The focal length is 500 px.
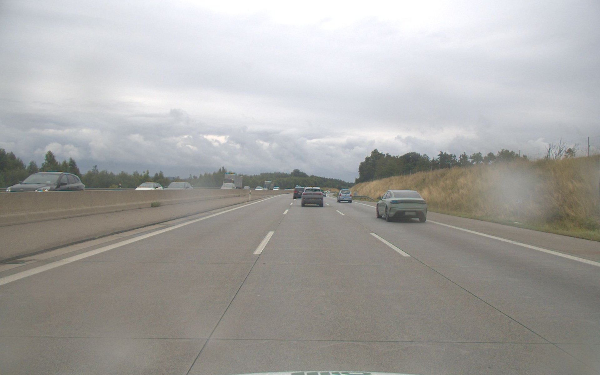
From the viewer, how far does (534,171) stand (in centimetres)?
3520

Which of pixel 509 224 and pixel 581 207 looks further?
pixel 581 207

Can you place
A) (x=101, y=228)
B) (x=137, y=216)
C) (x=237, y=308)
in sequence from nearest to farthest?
(x=237, y=308), (x=101, y=228), (x=137, y=216)

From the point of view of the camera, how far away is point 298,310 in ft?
20.7

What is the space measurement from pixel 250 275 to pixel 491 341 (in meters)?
4.44

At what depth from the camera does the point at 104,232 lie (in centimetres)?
1580

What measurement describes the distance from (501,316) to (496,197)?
1267 inches

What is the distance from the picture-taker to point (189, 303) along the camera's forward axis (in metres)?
6.61

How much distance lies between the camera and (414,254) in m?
11.8

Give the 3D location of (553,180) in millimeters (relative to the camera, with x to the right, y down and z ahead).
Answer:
(15278, -242, 30981)

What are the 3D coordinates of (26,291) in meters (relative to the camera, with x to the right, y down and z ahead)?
(-4.04, 1.48, 7.33)

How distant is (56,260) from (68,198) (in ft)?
27.3

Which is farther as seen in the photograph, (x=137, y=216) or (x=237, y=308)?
(x=137, y=216)

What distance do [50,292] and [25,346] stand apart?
2612 mm

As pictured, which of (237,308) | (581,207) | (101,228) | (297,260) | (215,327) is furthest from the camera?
(581,207)

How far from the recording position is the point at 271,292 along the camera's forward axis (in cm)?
737

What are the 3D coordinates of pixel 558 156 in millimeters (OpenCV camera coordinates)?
(17313, -1854, 34462)

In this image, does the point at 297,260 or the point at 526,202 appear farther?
the point at 526,202

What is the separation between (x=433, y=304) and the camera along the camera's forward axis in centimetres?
679

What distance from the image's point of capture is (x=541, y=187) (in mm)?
31667

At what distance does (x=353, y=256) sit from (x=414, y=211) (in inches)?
448

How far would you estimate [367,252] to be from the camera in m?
11.9

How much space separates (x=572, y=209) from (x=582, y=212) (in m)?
1.20
